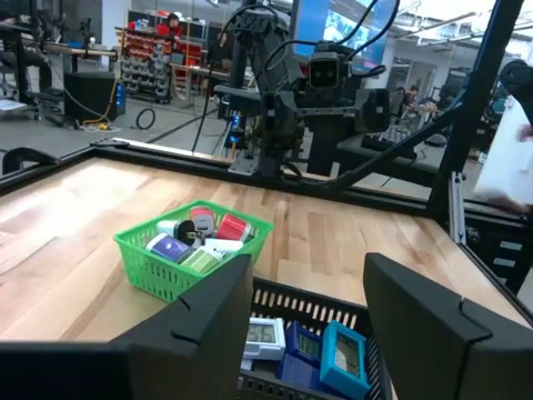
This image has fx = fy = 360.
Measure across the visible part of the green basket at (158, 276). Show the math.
Real span ≈ 16.5 cm
Opposite edges: (127, 274), (258, 219)
Apparent span = √((258 − 127)² + (274 − 219)²) = 142 px
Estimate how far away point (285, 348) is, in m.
0.290
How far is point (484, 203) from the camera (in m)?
0.875
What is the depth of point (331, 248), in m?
0.548
